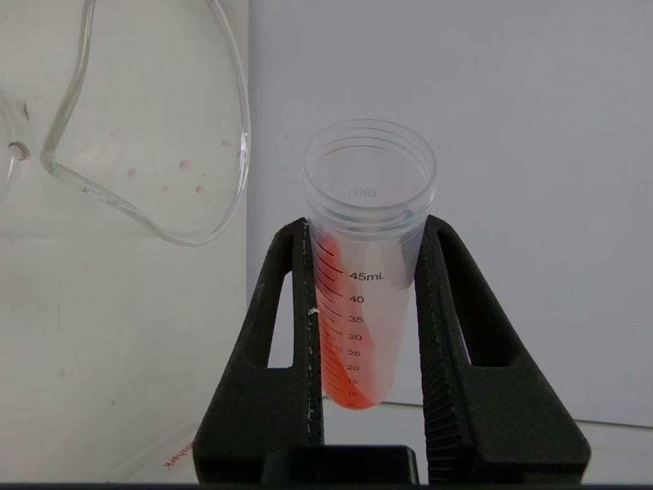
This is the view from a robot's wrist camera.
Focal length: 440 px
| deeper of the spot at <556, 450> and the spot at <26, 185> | The spot at <26, 185>. |
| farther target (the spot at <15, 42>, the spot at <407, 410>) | The spot at <407, 410>. |
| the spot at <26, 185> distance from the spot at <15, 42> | 5.9 cm. |
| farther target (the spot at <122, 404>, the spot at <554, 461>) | The spot at <122, 404>. |
